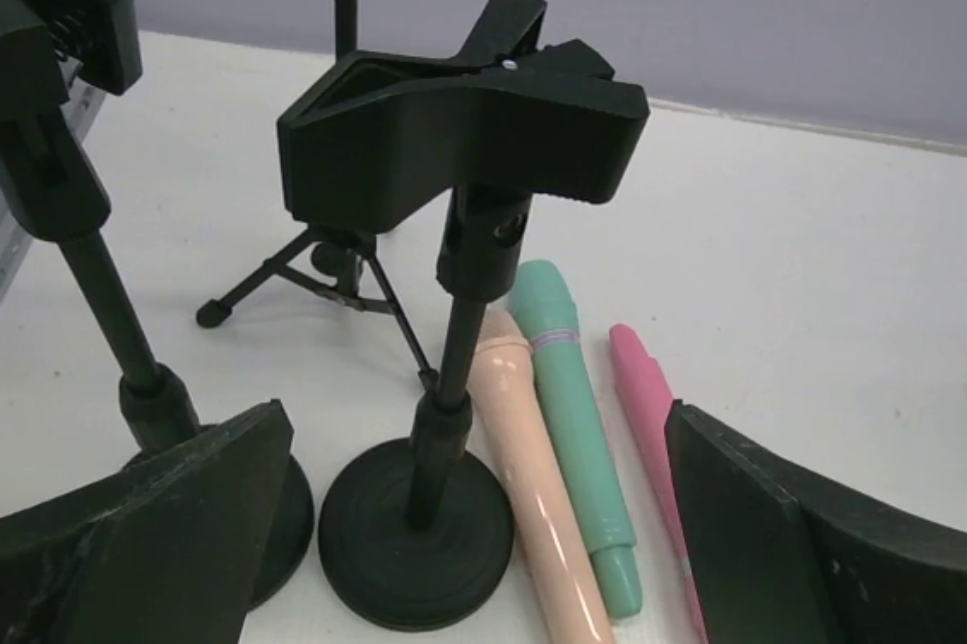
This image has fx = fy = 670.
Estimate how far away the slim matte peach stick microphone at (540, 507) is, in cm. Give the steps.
Actual size ~ 3.3 cm
Edges: (513, 515), (569, 499)
Size in pixels = sqrt((569 - 513)**2 + (515 - 499)**2) = 58 px
Distance from the camera = focal length * actual size / size in pixels = 670 * 3.3 / 58 = 38.1 cm
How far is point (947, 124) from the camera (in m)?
0.744
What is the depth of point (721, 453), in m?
0.114
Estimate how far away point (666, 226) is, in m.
0.578
